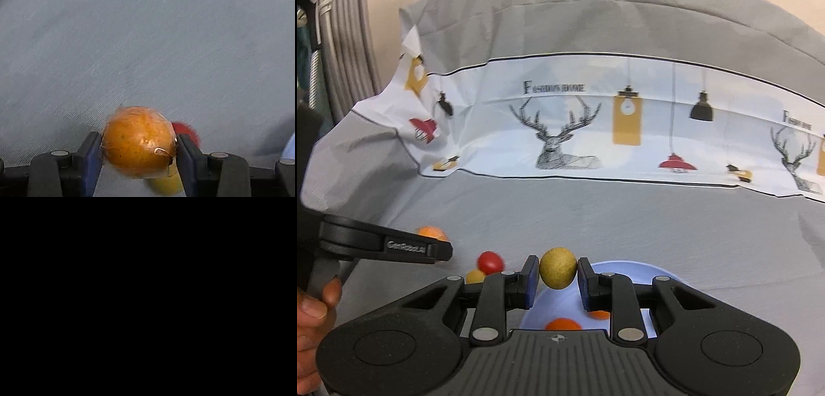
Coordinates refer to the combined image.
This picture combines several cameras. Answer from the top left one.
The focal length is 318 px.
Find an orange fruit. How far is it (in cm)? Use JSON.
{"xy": [138, 147], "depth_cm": 14.0}
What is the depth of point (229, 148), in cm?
25.9
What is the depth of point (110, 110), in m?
0.265
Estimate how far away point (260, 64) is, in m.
0.319
